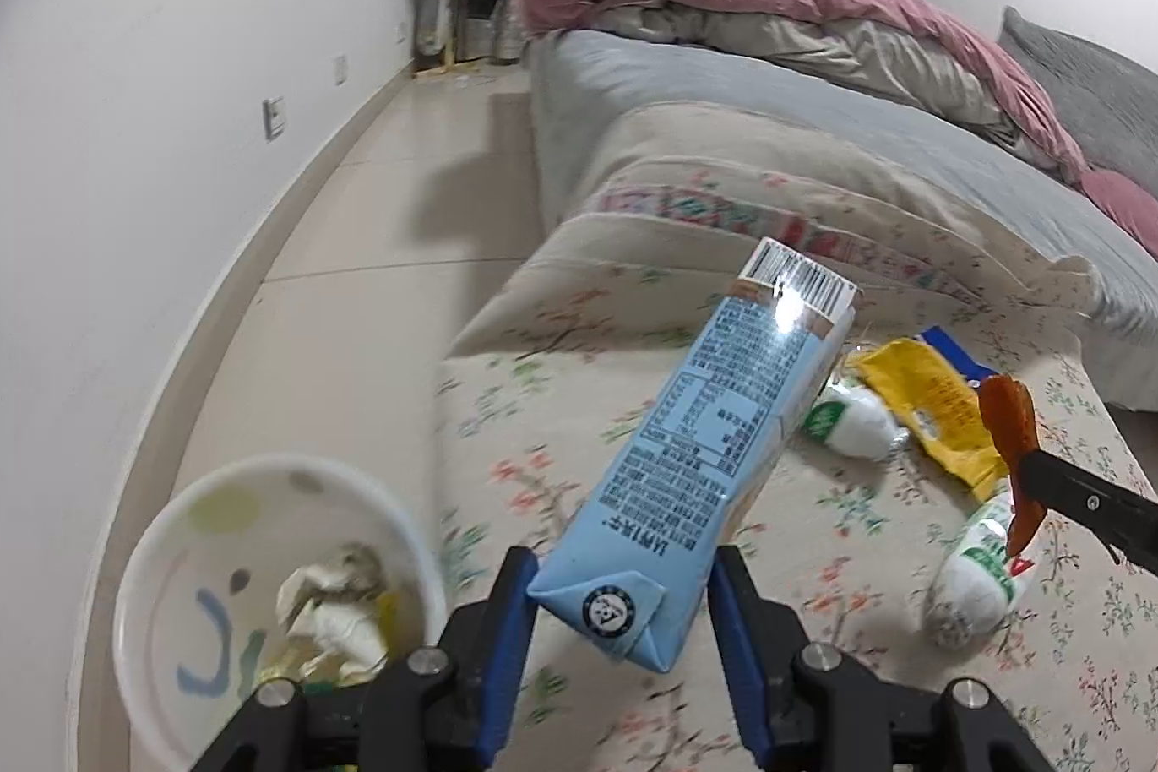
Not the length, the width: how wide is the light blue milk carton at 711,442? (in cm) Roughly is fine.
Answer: Around 3 cm.
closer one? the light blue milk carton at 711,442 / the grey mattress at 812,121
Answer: The light blue milk carton.
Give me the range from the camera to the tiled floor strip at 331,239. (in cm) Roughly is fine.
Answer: Around 92 cm.
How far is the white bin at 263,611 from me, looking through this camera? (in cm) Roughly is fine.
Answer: Around 29 cm.
